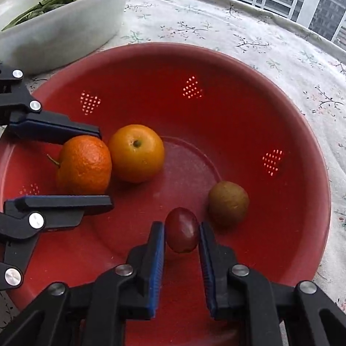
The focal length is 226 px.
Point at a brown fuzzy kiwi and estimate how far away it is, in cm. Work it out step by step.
Pixel: (228, 204)
Edges: (225, 230), (230, 181)
Span in pixels = √((230 − 225)² + (230 − 181)²) = 49 px
Physical span ≈ 3.2 cm
Distance = focal length × physical span / span in pixels = 226 × 3.2 / 49 = 14.8 cm
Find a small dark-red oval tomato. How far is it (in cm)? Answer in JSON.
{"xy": [181, 229], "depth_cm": 11.7}
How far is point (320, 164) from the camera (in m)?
0.11
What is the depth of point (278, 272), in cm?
9.5
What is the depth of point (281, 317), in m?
0.06
